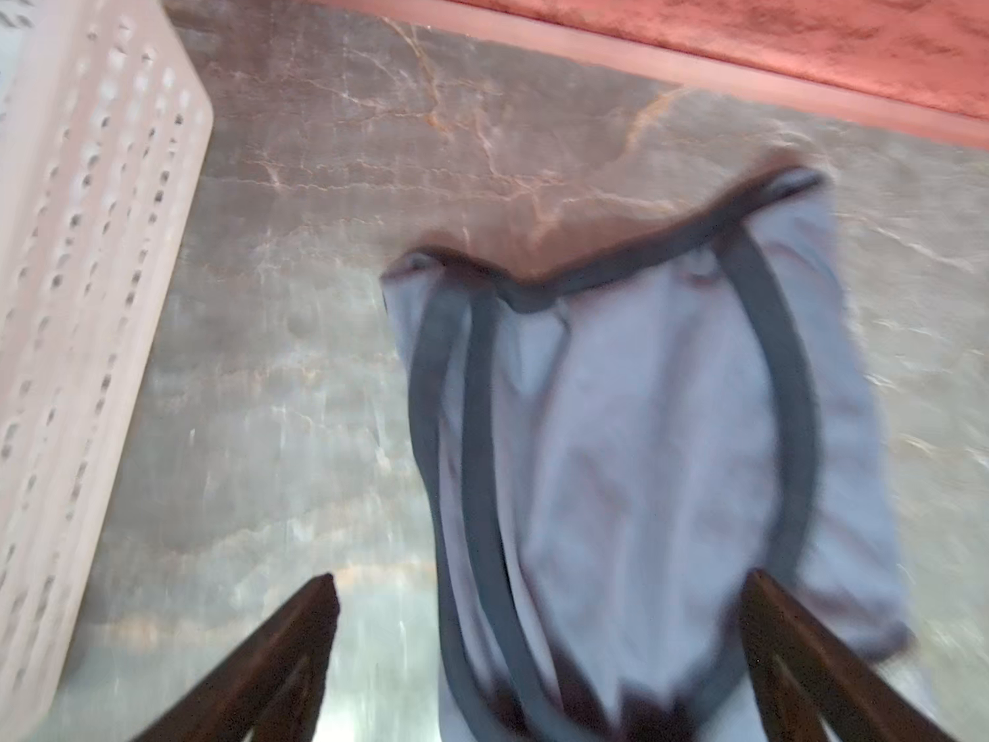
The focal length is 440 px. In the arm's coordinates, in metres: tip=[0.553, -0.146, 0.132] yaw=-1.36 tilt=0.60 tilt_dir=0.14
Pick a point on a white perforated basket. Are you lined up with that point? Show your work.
White perforated basket: at (62, 115)
Spot straight below the gripper: (527, 487)
Gap right in the picture ≈ -0.145 m
Gap up in the picture ≈ 0.121 m
Picture right, in the arm's axes = (cos(yaw), sin(yaw)) = (cos(-1.36), sin(-1.36)) = (0.209, -0.978)
Picture up, in the arm's axes = (-sin(yaw), cos(yaw)) = (0.978, 0.209)
Move = gap right × picture right + gap up × picture up = -0.145 × (0.209, -0.978) + 0.121 × (0.978, 0.209) = (0.088, 0.167) m
Target = tip + move = (0.553, -0.146) + (0.088, 0.167) = (0.641, 0.021) m
Length of the move = √(0.088² + 0.167²) = 0.189 m
Lined up (within 0.02 m)? 0.189 ≥ 0.02, so no
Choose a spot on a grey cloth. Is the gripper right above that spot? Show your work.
Grey cloth: at (636, 439)
Spot straight below the gripper: (527, 487)
Gap right in the picture ≈ 0.053 m
Gap up in the picture ≈ 0.020 m
Picture right, in the arm's axes = (cos(yaw), sin(yaw)) = (cos(-1.36), sin(-1.36)) = (0.209, -0.978)
Picture up, in the arm's axes = (-sin(yaw), cos(yaw)) = (0.978, 0.209)
Move = gap right × picture right + gap up × picture up = 0.053 × (0.209, -0.978) + 0.020 × (0.978, 0.209) = (0.031, -0.048) m
Target = tip + move = (0.553, -0.146) + (0.031, -0.048) = (0.584, -0.194) m
Length of the move = √(0.031² + (-0.048)²) = 0.057 m
Lined up (within 0.02 m)? 0.057 ≥ 0.02, so no
